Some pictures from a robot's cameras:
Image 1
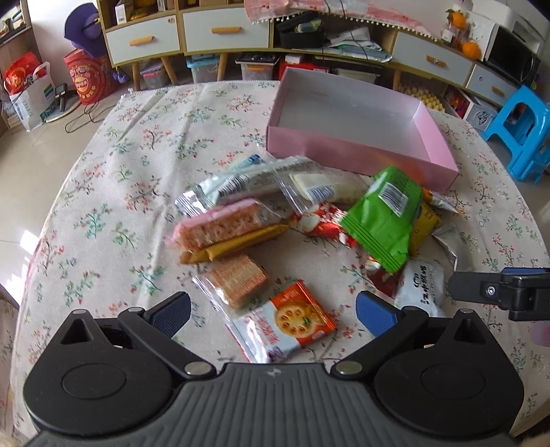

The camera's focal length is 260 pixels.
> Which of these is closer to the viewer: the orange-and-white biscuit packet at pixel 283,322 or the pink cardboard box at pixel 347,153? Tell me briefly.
It's the orange-and-white biscuit packet.
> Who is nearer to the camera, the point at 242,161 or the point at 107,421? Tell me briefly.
The point at 107,421 is closer to the camera.
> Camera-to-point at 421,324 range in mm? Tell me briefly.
78 millimetres or so.
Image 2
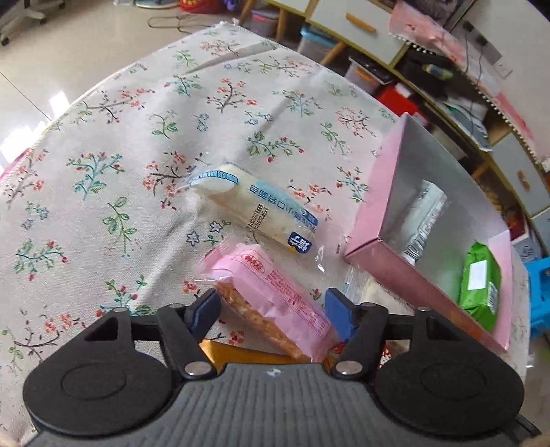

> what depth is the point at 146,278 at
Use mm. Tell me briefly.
148 millimetres, roughly.
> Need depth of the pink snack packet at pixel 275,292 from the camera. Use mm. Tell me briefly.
Somewhere near 139 millimetres.
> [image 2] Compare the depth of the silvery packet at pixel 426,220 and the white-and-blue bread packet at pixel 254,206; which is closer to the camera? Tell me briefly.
It looks like the white-and-blue bread packet is nearer.
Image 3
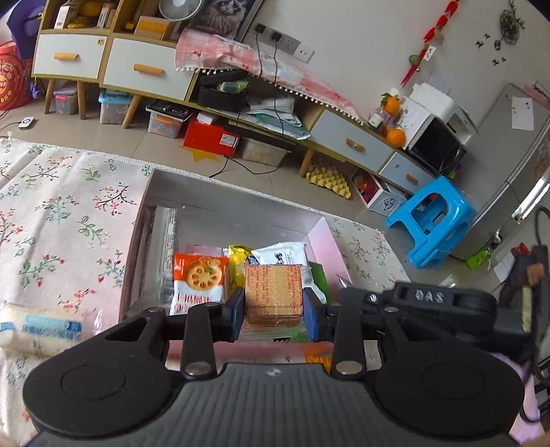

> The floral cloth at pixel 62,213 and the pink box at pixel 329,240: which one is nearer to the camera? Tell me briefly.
The nearer one is the floral cloth.
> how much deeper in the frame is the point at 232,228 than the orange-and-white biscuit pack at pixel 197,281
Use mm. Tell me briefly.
by 120 millimetres
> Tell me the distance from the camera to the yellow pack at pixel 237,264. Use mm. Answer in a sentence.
The camera is 262 millimetres from the yellow pack at pixel 237,264.
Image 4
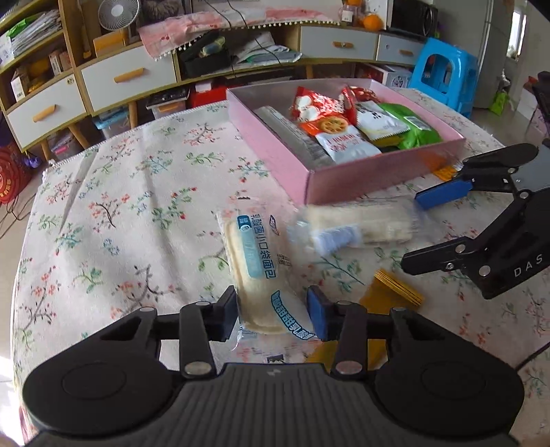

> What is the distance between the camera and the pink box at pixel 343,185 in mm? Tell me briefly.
I'd say 197 millimetres.
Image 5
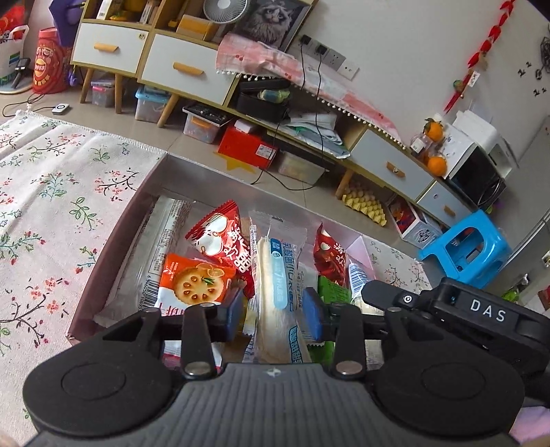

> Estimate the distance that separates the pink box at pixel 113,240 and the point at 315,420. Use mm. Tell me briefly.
I'd say 155 millimetres.
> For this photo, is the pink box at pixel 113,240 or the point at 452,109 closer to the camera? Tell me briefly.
The pink box at pixel 113,240 is closest.
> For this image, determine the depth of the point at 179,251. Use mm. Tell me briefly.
I'd say 185 millimetres.
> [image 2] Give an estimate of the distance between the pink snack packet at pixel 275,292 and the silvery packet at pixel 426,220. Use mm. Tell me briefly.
Best guess: 157 millimetres.
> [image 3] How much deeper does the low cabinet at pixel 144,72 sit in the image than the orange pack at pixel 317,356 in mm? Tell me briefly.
Approximately 464 millimetres.
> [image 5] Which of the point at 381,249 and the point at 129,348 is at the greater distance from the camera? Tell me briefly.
That would be the point at 381,249.
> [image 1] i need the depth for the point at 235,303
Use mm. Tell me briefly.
Its depth is about 192 millimetres.
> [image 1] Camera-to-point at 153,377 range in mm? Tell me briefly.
Looks like 52 millimetres.
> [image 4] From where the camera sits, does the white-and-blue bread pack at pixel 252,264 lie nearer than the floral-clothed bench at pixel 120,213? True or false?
True.
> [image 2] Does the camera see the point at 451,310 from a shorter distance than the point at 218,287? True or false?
False.
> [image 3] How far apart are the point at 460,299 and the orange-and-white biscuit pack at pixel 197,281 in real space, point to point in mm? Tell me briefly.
Estimated: 202 millimetres.
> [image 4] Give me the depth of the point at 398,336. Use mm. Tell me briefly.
Maybe 72 millimetres.
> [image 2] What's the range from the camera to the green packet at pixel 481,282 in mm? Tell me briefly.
That's 203 millimetres.
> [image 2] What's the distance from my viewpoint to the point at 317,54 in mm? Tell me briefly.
It's about 883 millimetres away.
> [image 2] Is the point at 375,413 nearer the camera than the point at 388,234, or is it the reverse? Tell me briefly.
Closer: the point at 375,413
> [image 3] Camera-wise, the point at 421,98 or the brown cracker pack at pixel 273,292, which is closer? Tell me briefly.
I'd say the brown cracker pack at pixel 273,292.
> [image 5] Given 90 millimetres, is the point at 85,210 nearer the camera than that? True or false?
False.
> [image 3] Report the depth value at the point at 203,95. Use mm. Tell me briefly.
845 millimetres or so.
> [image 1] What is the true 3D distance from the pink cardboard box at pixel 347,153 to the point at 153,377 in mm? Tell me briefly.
roughly 281 millimetres
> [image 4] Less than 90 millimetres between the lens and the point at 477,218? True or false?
False.
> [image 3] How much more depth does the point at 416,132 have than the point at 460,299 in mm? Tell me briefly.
That's about 939 millimetres.
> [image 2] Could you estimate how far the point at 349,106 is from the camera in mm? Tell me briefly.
Its depth is about 284 millimetres.
